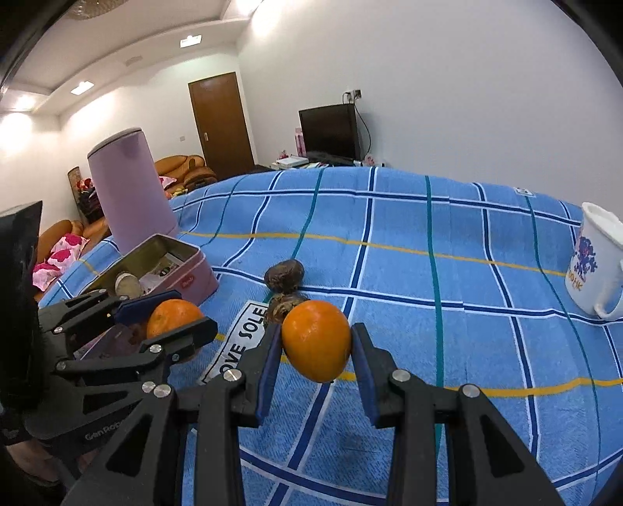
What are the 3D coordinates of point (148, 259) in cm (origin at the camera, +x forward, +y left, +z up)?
(29.0, 24.6, 1.3)

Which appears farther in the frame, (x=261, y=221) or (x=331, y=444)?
(x=261, y=221)

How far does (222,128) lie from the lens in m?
3.483

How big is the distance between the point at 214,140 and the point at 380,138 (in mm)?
3320

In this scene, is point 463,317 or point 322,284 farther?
point 322,284

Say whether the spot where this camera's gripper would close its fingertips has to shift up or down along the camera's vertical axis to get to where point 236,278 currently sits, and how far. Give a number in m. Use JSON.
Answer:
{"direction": "up", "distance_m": 0.025}

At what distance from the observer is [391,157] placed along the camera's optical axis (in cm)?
145.8

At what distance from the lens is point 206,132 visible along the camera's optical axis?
3.370 metres

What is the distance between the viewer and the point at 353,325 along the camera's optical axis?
114 mm

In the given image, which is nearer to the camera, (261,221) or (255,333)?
(255,333)

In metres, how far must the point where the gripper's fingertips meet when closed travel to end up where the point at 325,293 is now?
0.090

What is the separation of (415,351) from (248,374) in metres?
0.124

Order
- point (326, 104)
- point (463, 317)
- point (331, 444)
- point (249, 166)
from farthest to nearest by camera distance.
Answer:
point (249, 166)
point (326, 104)
point (463, 317)
point (331, 444)

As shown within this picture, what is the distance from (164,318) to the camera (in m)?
0.131

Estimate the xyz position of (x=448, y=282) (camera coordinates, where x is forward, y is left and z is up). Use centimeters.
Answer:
(20.3, -12.8, -1.4)

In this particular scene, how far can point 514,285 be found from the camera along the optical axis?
18.1cm

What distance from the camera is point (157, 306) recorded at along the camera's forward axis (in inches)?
5.91

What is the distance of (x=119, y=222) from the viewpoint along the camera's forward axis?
0.308m

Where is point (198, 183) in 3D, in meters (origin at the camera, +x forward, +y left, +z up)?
(3.009, 1.683, 1.220)

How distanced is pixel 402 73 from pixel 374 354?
1602 mm

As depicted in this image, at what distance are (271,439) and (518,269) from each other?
28.8 centimetres

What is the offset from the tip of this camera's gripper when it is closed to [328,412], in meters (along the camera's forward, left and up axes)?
(0.001, -0.007, -0.054)

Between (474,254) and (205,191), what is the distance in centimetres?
45.9

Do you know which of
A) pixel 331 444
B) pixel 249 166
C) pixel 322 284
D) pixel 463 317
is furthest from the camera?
pixel 249 166

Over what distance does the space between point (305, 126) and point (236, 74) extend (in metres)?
2.739

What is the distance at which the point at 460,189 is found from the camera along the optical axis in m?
0.256

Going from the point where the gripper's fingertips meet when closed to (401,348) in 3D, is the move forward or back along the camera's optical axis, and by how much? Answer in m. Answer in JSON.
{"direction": "forward", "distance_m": 0.030}
